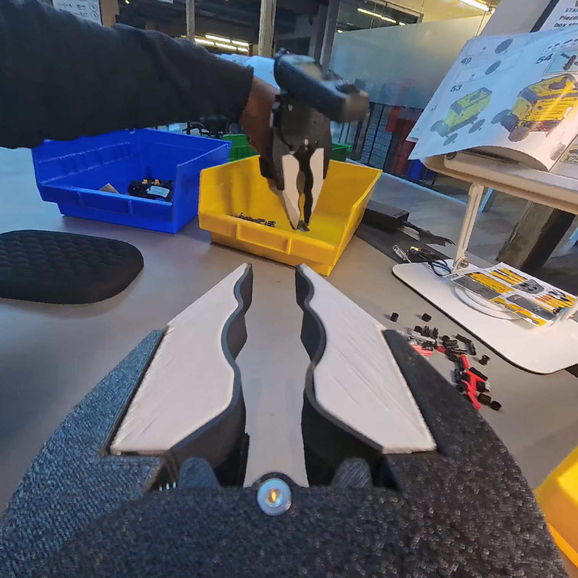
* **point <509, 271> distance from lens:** 52.3 cm
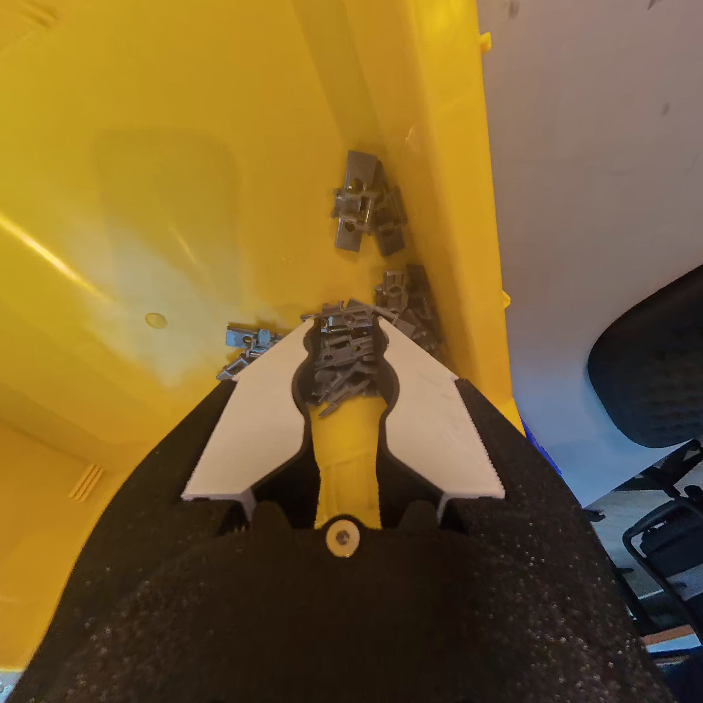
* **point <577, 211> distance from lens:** 14.4 cm
